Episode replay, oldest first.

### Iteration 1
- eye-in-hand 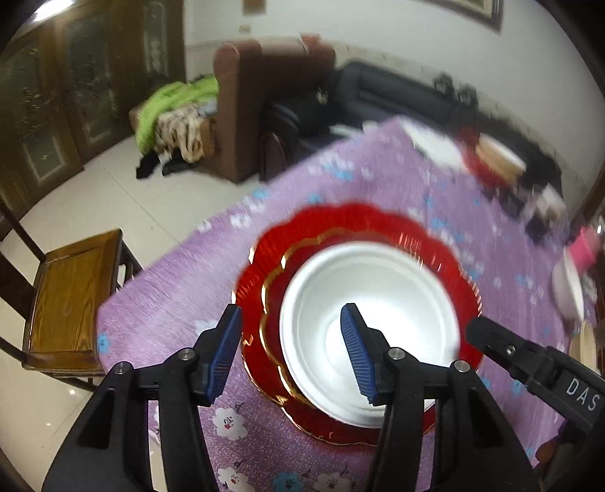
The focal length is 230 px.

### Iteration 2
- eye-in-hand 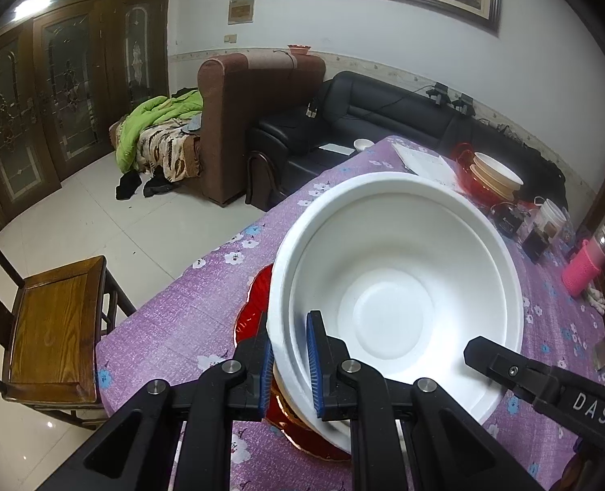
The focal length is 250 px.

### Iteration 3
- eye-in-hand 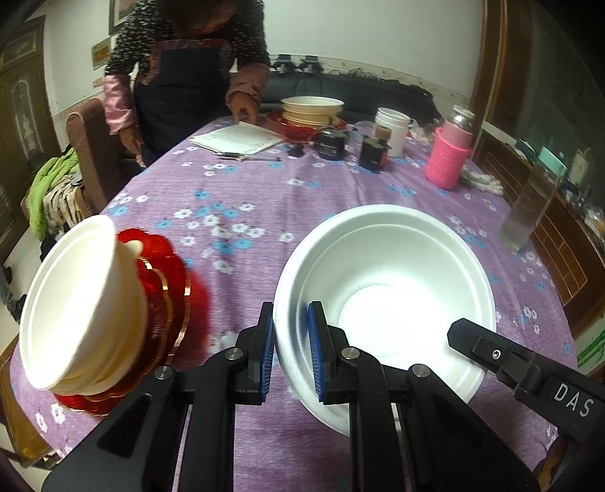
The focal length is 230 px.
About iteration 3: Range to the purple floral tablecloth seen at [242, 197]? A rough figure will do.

approximately 350 mm

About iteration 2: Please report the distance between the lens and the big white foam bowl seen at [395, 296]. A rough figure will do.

approximately 156 mm

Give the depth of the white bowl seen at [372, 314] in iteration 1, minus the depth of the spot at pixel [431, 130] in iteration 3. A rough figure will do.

-841 mm

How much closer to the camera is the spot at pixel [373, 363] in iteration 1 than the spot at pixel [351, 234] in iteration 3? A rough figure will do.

67 mm

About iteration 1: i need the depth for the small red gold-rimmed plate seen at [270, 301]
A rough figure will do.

approximately 143 mm

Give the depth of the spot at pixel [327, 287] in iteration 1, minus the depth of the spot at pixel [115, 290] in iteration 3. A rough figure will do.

50 mm

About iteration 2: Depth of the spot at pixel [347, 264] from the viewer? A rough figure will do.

approximately 151 mm

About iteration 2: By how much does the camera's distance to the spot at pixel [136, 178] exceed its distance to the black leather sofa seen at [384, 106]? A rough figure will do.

approximately 305 mm

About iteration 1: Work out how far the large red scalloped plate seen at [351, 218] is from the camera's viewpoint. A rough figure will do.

approximately 207 mm

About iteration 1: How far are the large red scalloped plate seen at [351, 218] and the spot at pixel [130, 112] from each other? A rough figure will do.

approximately 2730 mm

